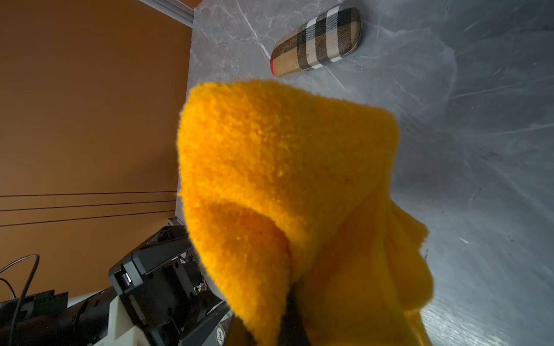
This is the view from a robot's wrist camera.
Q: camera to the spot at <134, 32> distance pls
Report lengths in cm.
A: about 63.1 cm
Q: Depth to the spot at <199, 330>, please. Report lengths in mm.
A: about 202 mm
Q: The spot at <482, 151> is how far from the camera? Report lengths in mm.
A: about 200 mm
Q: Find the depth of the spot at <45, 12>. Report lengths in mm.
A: about 495 mm
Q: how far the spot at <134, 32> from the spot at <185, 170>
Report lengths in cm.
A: about 83.7 cm
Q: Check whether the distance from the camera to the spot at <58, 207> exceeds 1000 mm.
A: no
